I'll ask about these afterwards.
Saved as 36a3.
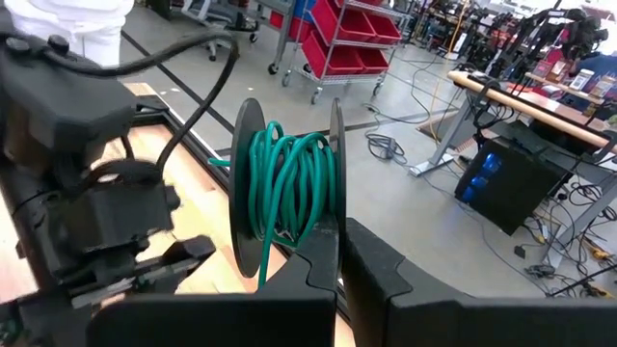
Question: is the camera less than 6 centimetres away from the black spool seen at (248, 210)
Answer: No.

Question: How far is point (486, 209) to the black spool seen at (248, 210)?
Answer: I'd say 236 centimetres.

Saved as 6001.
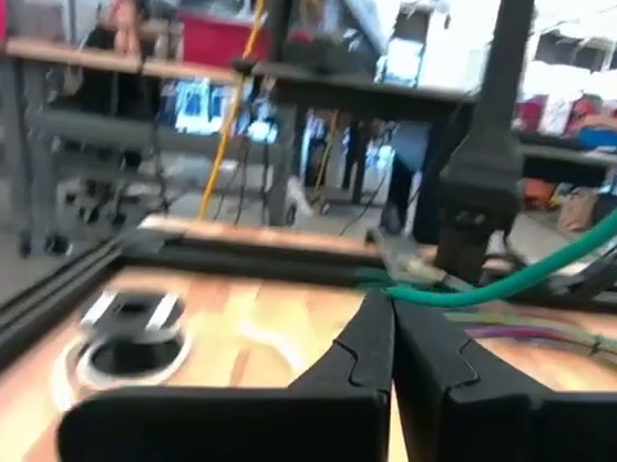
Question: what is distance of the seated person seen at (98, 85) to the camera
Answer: I'd say 242 centimetres.

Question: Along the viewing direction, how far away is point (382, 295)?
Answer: Somewhere near 10 centimetres.

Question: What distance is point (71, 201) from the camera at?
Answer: Approximately 295 centimetres.

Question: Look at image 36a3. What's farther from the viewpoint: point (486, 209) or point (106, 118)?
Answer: Point (486, 209), by depth.

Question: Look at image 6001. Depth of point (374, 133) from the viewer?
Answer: It's roughly 355 centimetres from the lens.

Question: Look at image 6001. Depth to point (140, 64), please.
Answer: Point (140, 64) sits about 186 centimetres away.

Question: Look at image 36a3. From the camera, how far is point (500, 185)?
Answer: 202 centimetres or so.

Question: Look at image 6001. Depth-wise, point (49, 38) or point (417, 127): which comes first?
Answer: Point (417, 127), it seems.

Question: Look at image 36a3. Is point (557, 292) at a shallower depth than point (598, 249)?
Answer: Yes.

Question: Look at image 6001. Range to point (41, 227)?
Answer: Maybe 227 centimetres.

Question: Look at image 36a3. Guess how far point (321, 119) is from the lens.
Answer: It's roughly 273 centimetres from the lens.

